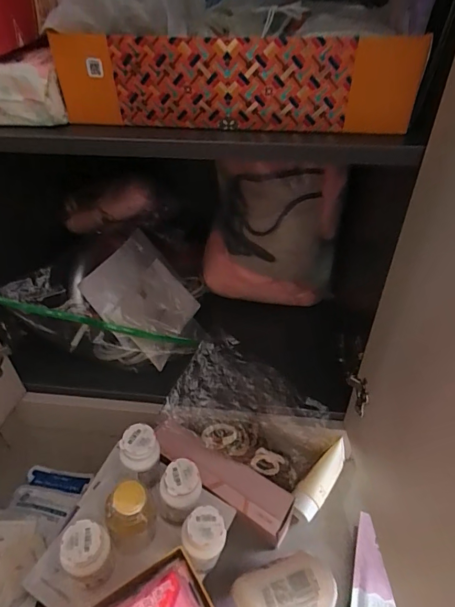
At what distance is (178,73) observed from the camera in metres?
0.36

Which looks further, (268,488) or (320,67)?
(268,488)

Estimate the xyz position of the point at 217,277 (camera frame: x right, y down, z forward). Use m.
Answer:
(-0.019, -0.052, 0.780)

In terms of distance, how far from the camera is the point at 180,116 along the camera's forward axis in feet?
1.29

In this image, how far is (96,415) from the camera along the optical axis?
735mm

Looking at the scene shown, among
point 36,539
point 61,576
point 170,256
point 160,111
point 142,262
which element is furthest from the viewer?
point 170,256

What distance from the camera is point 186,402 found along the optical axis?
0.59m

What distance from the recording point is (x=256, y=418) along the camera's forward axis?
0.63 metres

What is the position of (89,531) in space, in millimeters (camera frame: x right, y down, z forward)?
(-143, 237, 414)

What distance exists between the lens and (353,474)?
2.267 feet

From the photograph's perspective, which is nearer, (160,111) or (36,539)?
(160,111)

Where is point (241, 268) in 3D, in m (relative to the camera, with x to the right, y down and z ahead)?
(0.027, -0.065, 0.748)

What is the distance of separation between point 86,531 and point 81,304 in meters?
0.32

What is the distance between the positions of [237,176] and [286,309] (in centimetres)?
31.1

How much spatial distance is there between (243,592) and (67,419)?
1.406 feet

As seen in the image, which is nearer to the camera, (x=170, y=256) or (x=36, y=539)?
(x=36, y=539)

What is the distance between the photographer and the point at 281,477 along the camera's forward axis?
604 mm

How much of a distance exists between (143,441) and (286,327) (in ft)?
1.50

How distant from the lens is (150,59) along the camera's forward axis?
0.36m

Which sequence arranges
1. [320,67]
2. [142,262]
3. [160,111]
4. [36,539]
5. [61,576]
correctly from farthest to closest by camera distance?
1. [142,262]
2. [36,539]
3. [61,576]
4. [160,111]
5. [320,67]

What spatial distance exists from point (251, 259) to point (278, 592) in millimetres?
494

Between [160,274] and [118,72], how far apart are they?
1.275 feet

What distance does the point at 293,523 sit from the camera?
0.60m
